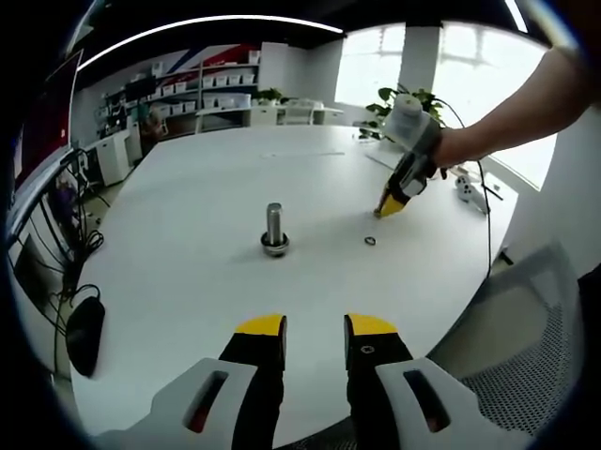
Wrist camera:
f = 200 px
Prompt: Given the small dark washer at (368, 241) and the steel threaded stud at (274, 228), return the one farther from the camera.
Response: small dark washer

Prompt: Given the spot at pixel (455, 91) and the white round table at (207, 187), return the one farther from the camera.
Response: spot at pixel (455, 91)

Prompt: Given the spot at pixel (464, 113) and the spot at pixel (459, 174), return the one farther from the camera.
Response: spot at pixel (464, 113)

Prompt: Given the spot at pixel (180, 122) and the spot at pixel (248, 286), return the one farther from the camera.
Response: spot at pixel (180, 122)

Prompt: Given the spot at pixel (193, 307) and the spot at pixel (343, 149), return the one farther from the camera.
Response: spot at pixel (343, 149)

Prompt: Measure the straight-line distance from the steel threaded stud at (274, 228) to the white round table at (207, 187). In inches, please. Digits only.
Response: 10.0

